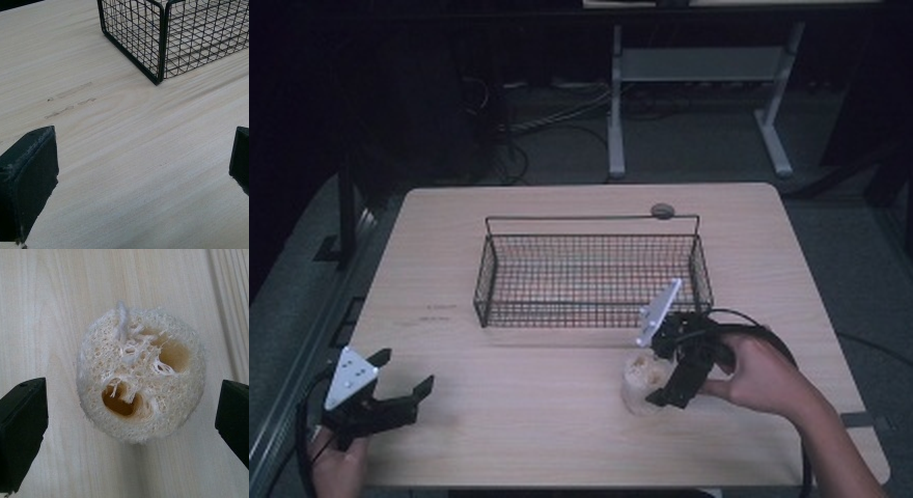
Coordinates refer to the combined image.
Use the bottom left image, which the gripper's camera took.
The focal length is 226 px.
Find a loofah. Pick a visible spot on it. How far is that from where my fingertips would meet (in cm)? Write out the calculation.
Where the fingertips would meet: pixel (127, 386), depth ≈ 11.2 cm
Loofah: pixel (141, 374), depth ≈ 10.0 cm
Ahead = object depth - fingertip depth = 10.0 - 11.2 = -1.2 cm
Right of the fingertips ≈ 0.5 cm
Down from the fingertips ≈ -0.6 cm
Total distance = √(ahead² + right² + down²) = √((-1.2)² + 0.5² + (-0.6)²) = 1.4 cm
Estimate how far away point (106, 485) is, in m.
0.172
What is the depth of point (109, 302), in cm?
18.4
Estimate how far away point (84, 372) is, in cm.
9.7
